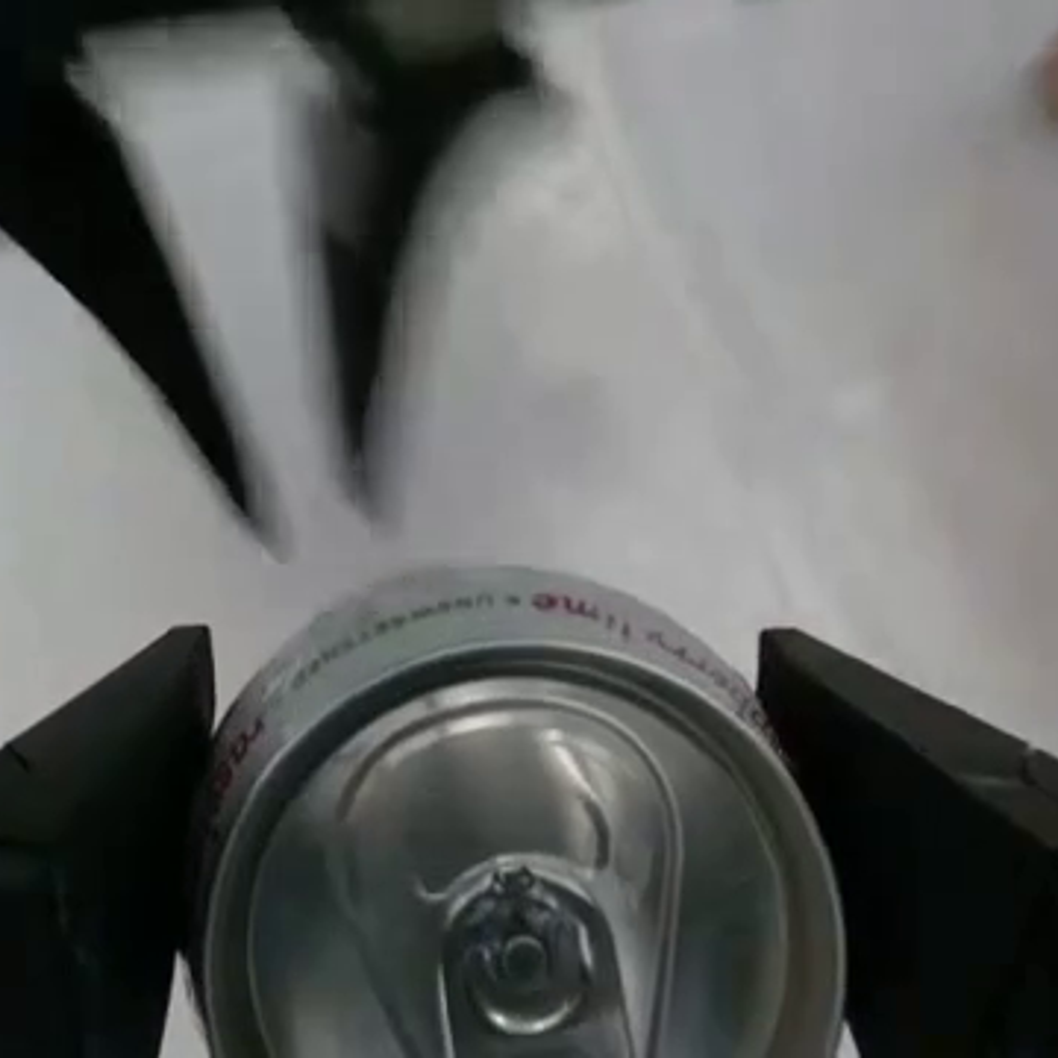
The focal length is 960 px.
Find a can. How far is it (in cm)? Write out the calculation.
Location: (515, 877)
Opposite edges: (201, 812), (806, 812)
Span in pixels = 806 − 201 = 605 px
Actual span ≈ 5.1 cm
Distance = focal length × actual span ÷ span in pixels = 960 × 5.1 ÷ 605 = 8.1 cm
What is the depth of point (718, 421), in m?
0.277
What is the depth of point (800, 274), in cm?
28.2
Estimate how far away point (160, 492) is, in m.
0.299
